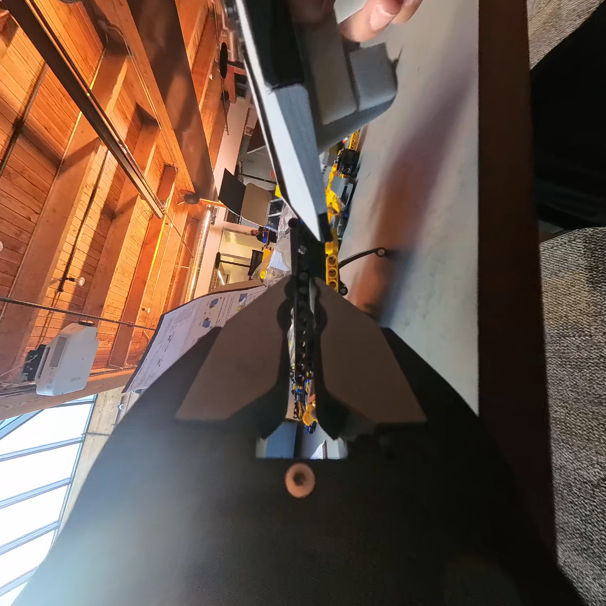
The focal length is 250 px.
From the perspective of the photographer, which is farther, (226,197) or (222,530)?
(226,197)

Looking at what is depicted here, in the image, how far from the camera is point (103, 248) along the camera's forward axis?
426.5 cm

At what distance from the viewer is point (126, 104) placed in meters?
4.150

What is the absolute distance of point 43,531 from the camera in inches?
192.65

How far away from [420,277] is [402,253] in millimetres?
30

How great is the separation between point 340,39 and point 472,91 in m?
0.076

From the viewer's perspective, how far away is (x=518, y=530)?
0.047 metres

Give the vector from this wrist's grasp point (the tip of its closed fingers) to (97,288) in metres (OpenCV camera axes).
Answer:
(-3.349, -0.219, 3.995)

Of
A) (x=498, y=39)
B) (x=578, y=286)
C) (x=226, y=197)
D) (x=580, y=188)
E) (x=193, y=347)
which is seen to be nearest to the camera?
(x=193, y=347)

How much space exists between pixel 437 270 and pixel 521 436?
0.253 feet

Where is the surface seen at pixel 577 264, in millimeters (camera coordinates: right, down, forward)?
(702, -99, 650)

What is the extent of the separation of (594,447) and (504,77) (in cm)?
81.4

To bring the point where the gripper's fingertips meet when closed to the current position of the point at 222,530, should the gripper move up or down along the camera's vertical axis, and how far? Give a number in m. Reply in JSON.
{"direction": "down", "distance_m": 0.054}

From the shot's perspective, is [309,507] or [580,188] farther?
[580,188]

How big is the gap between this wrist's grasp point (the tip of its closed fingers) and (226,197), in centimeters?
205.4

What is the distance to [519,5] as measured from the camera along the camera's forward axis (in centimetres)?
14.1

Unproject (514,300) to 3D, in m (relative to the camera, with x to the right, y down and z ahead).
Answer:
(0.087, -0.001, 0.105)

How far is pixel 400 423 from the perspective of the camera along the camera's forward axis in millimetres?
64

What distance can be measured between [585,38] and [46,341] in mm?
4951

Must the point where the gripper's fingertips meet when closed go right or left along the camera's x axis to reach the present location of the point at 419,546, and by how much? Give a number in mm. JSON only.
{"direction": "right", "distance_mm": 19}

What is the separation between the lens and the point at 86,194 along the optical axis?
3670 millimetres

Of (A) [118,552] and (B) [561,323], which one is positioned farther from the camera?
(B) [561,323]

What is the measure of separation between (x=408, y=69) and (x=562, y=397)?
81.5 centimetres

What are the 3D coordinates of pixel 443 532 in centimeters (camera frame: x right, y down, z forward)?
(2.4, 3.9, 4.3)

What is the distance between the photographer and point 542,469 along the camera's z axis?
0.301 feet

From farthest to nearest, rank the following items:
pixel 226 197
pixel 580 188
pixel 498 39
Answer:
pixel 226 197, pixel 580 188, pixel 498 39

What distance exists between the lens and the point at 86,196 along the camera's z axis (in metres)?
3.653
